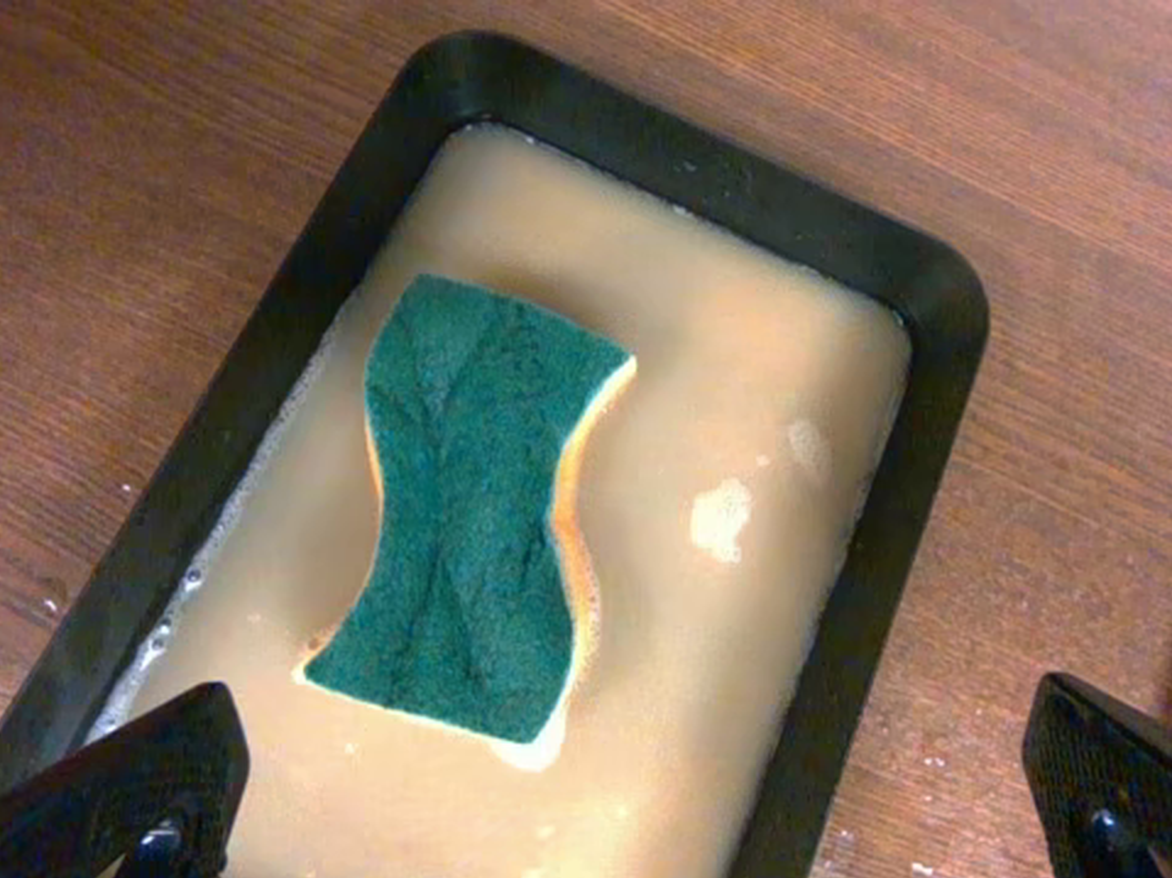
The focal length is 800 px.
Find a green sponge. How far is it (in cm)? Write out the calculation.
Position in the image: (451, 646)
Edge pixels: (429, 715), (511, 302)
Size in the image = sqrt((511 - 429)**2 + (715 - 302)**2) = 421 px
Real size ~ 11.2 cm
Depth = focal length * real size / size in the image = 800 * 11.2 / 421 = 21.3 cm
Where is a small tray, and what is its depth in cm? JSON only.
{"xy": [478, 77], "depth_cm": 25.3}
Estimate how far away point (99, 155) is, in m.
0.258
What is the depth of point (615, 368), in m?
0.225
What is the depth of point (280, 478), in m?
0.236
